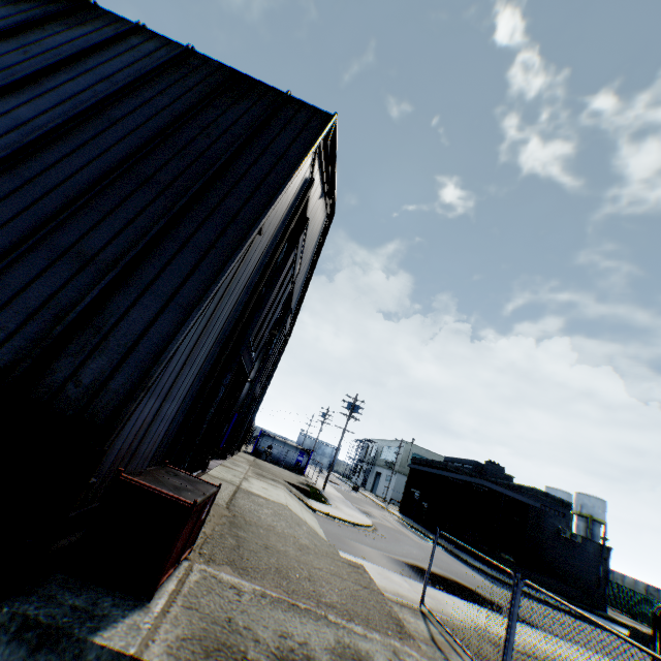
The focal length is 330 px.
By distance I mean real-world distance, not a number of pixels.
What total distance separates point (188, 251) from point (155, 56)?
21.7ft

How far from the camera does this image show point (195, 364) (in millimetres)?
7527

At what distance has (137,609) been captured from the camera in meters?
4.00

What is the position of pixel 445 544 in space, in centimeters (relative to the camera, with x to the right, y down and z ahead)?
(983, 1830, 2822)

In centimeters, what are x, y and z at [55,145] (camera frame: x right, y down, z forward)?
(-527, -355, 633)

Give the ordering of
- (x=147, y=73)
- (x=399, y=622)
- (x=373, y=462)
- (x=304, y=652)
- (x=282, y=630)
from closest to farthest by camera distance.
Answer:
(x=304, y=652)
(x=282, y=630)
(x=399, y=622)
(x=147, y=73)
(x=373, y=462)

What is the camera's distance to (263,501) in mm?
13062

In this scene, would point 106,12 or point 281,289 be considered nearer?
point 106,12

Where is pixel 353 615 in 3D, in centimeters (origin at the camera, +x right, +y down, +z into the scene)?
(44, 539, 627)

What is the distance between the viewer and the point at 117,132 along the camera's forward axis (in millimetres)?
6902

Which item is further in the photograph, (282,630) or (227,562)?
(227,562)

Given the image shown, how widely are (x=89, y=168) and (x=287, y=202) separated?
477cm

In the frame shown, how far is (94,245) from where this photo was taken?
550cm

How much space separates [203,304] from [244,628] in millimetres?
4639

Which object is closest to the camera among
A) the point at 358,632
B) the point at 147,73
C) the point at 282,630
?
the point at 282,630

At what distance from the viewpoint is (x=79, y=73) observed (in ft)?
24.6

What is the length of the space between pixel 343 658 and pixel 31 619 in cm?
393

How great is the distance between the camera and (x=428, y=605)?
10344 mm

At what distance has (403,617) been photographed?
28.3 feet

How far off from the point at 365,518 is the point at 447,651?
17.3 m

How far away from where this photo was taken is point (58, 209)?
566 centimetres

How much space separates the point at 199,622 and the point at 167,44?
12754 mm
